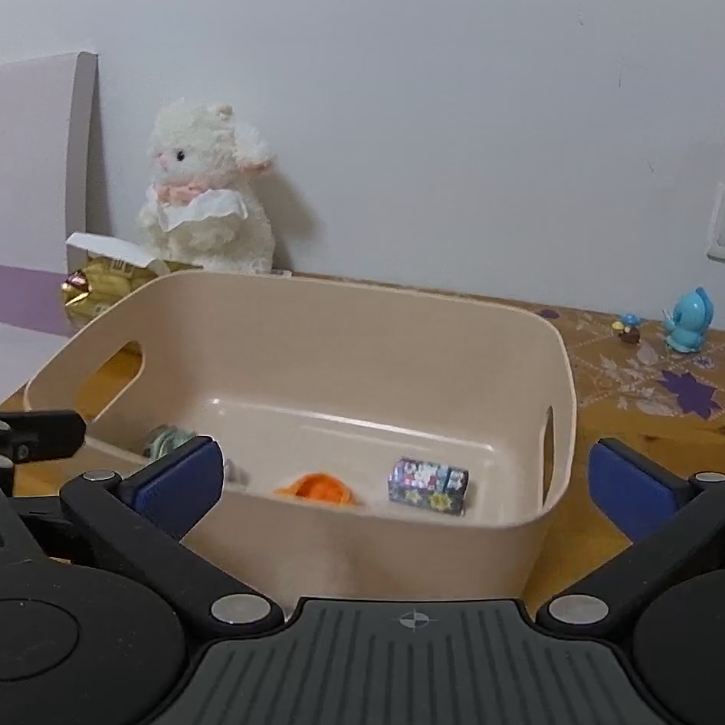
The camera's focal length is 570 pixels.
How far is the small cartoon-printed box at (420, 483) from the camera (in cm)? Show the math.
True size: about 5.0 cm
Endpoints: (391, 476), (465, 494)
Apparent size = sqrt((465 - 391)^2 + (494 - 476)^2) = 76 px
Depth = focal length * true size / apparent size = 570 * 5.0 / 76 = 37.5 cm
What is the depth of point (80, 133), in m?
0.638
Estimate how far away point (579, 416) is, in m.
0.477
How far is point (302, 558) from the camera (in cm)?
24.0
